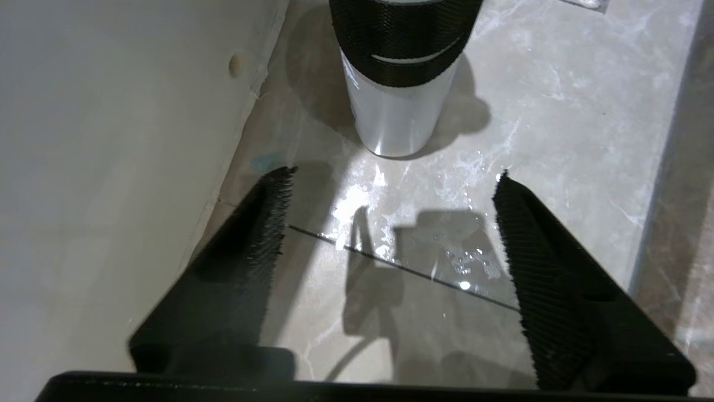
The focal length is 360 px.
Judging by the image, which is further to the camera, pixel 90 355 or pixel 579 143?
pixel 579 143

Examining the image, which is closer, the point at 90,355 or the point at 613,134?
the point at 90,355

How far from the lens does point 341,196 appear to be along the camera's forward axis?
287 millimetres

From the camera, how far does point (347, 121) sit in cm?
30.2

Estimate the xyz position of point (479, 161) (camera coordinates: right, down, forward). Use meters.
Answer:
(0.098, -0.033, 0.290)

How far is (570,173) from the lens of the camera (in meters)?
0.285

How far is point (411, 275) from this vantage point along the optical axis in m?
0.272

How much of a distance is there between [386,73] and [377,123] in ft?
0.221

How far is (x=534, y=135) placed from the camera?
291 millimetres

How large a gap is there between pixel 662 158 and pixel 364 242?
9.79 inches

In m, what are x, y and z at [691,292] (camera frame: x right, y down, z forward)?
(0.212, 0.057, 0.224)

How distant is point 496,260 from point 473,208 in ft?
0.142

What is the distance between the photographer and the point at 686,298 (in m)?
0.225

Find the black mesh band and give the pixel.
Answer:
(399, 84)

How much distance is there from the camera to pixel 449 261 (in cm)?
27.3

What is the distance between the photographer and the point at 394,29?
127mm

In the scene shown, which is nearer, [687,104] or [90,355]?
[90,355]

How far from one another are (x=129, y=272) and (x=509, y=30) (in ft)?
1.119
